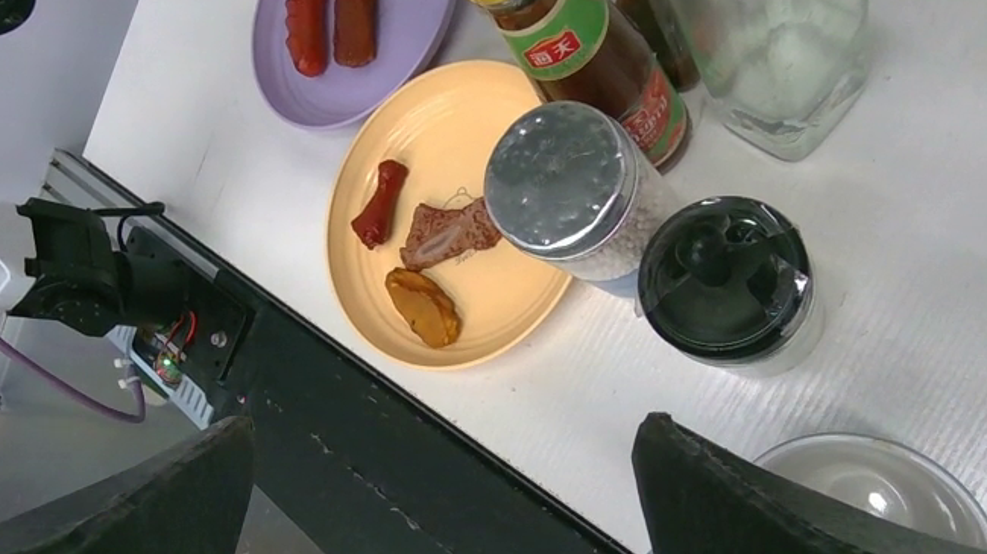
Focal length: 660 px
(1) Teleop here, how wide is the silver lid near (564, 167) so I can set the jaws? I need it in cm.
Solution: Approximately 5.8 cm.
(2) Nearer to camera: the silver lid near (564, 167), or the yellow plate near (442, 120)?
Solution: The silver lid.
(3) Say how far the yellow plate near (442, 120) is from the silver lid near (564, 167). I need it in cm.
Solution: Approximately 22.9 cm.
